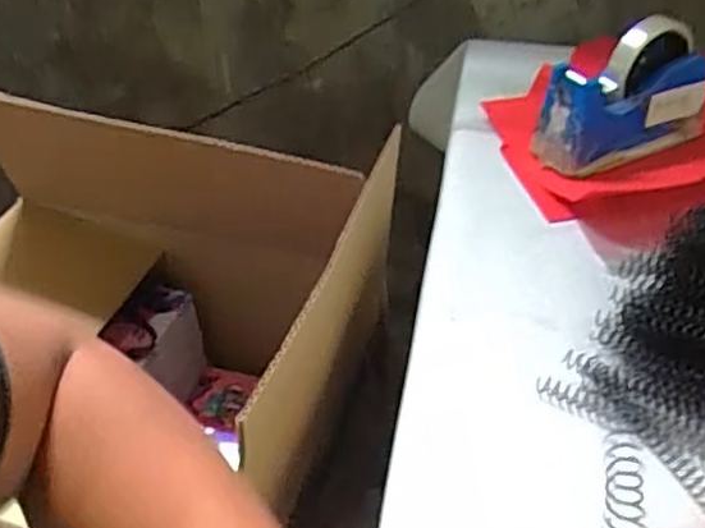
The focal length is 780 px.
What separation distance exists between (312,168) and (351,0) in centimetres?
52.7

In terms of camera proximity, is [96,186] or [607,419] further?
[96,186]

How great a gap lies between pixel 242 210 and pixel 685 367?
42.8cm

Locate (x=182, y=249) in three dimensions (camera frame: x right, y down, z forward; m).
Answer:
(-0.180, -0.015, 0.832)

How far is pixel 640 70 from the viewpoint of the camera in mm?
670

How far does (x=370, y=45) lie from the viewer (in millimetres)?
1069

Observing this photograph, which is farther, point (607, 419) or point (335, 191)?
point (335, 191)

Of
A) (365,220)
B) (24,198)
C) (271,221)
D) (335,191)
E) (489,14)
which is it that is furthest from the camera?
(489,14)

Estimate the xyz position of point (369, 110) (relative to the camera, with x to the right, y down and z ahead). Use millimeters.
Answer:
(26, -240, 1216)

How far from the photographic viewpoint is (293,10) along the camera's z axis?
1126 mm

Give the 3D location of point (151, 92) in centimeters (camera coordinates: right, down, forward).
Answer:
(-31.2, -26.7, 121.9)

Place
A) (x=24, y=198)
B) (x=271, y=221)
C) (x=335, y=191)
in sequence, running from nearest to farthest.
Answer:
1. (x=335, y=191)
2. (x=271, y=221)
3. (x=24, y=198)

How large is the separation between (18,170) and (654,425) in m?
0.648

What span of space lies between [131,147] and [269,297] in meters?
0.247

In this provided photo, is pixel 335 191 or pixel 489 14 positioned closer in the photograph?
pixel 335 191

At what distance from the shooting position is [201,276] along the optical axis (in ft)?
2.842

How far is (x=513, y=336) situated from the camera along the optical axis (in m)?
0.528

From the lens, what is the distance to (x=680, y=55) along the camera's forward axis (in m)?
0.674

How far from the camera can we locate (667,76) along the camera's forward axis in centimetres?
67.3

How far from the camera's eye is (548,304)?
0.549 metres

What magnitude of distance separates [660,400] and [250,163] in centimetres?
37.6

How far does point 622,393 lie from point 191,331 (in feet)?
1.630

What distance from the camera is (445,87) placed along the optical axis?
1046mm
